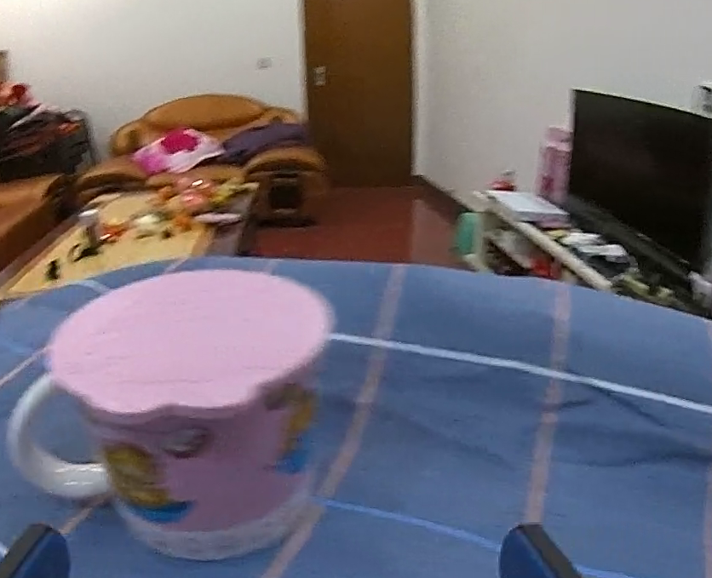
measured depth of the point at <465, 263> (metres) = 2.6
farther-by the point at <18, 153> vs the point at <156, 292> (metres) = 2.9
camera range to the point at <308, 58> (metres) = 3.9
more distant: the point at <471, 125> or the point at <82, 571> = point at <471, 125>
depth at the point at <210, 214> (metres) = 1.8
